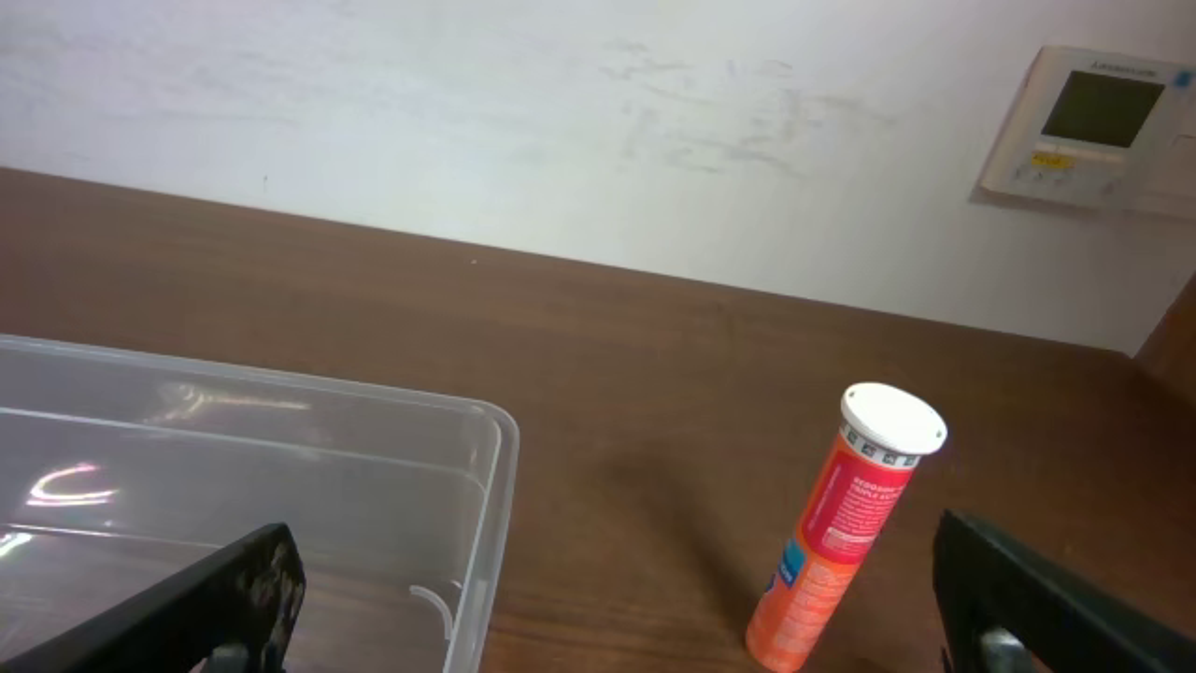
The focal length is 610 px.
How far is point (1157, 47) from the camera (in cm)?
52.6
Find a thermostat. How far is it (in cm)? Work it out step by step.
Position in the image: (1094, 150)
Edges: (1086, 207), (1109, 55)
Size in pixels = sqrt((1109 - 1086)^2 + (207 - 55)^2) = 154 px
True size ≈ 13.6 cm
Depth = focal length * true size / size in pixels = 610 * 13.6 / 154 = 53.9 cm
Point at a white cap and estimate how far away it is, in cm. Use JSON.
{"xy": [890, 417], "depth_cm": 20.6}
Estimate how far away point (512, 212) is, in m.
0.62
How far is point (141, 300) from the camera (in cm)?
44.7
